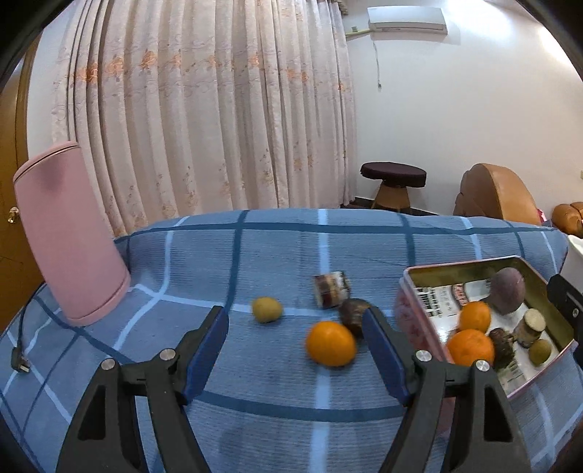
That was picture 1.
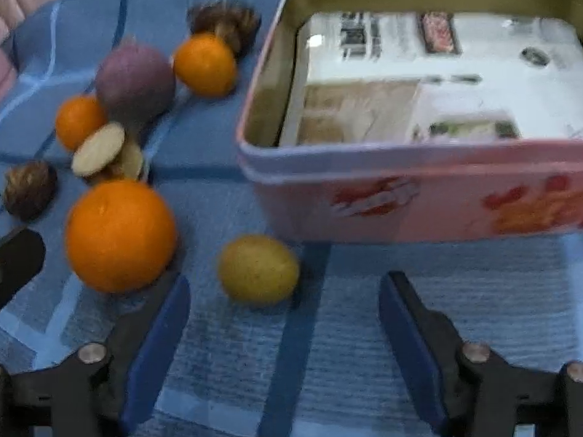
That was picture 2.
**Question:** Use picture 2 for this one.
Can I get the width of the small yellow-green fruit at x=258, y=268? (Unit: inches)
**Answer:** approx. 1 inch

